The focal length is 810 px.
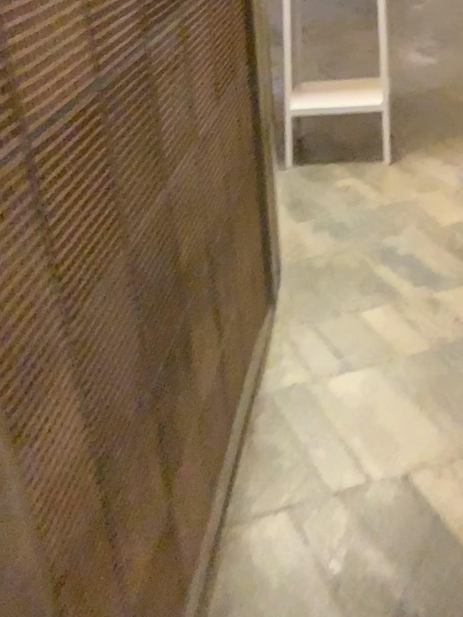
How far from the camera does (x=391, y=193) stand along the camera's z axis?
3.51 m

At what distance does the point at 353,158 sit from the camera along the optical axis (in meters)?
3.96

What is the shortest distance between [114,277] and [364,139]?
10.5 ft

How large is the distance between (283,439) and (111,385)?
1001 mm

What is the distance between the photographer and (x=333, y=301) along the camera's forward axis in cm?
273

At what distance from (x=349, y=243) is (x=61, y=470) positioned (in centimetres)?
225

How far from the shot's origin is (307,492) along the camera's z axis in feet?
6.34

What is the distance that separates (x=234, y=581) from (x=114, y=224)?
88 cm

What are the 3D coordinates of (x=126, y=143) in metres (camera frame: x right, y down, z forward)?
(-0.16, -0.26, 1.27)

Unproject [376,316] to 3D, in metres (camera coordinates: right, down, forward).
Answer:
(0.47, 0.03, 2.61)

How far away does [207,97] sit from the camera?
1869 mm

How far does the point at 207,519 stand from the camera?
71.6 inches

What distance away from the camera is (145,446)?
140 centimetres

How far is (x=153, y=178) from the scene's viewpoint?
1.43 meters

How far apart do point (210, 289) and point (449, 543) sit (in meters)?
0.77

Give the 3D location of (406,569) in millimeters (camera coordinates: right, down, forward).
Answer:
(365, 544, 1695)

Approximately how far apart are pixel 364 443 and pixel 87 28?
4.38 ft

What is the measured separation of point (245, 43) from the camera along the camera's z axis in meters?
2.35
